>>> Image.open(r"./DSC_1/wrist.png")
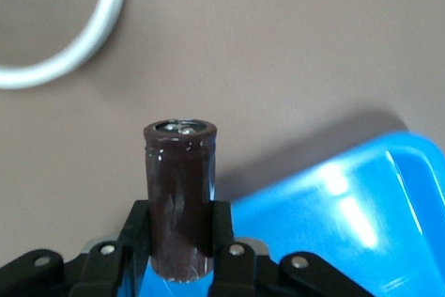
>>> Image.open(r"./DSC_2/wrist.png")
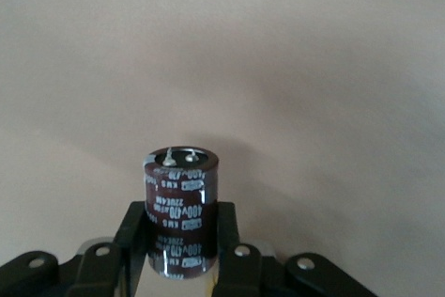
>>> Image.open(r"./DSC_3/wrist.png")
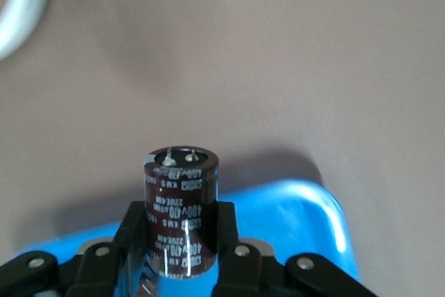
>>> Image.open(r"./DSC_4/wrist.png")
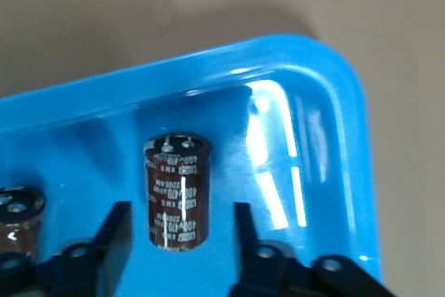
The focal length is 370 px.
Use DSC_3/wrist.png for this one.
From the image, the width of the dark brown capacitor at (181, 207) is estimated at 1.1 inches.
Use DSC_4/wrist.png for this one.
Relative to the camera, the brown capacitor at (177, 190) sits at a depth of 5.7 inches.
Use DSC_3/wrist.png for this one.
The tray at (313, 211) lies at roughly 10.7 inches from the camera.
